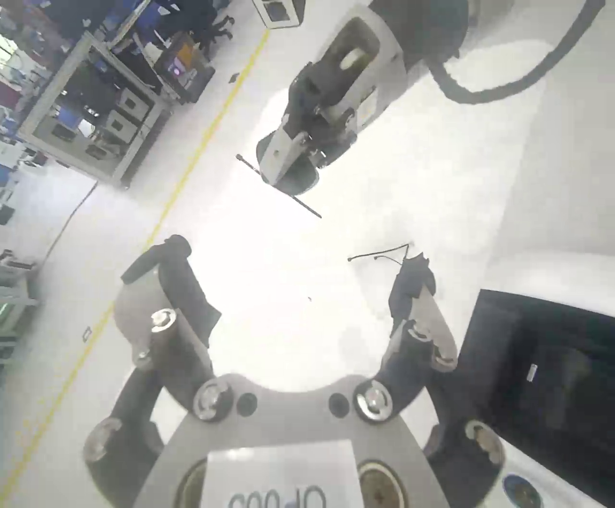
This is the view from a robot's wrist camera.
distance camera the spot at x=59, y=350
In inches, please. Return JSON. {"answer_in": 84.6}
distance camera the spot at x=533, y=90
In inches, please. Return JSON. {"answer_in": 12.3}
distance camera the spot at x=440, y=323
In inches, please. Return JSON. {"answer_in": 3.4}
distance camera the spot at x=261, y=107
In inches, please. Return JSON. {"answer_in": 73.9}
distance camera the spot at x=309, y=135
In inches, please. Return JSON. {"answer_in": 6.0}
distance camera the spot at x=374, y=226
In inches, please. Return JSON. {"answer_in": 14.3}
